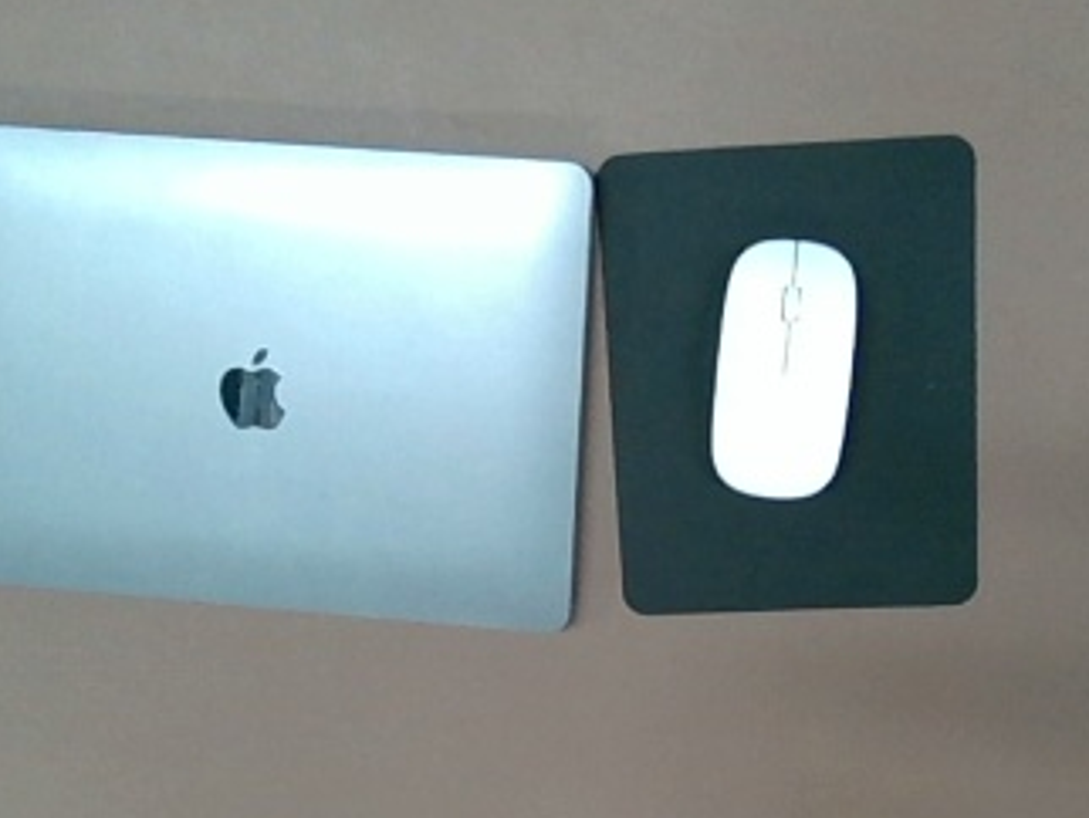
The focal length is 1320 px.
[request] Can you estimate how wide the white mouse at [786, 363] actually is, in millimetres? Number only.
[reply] 59
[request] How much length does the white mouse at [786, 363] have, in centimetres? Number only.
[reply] 11.3
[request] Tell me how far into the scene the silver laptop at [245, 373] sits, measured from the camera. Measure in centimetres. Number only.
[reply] 59.5
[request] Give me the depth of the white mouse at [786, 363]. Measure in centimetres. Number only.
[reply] 56.9
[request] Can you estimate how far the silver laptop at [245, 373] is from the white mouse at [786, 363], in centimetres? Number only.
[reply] 24.5
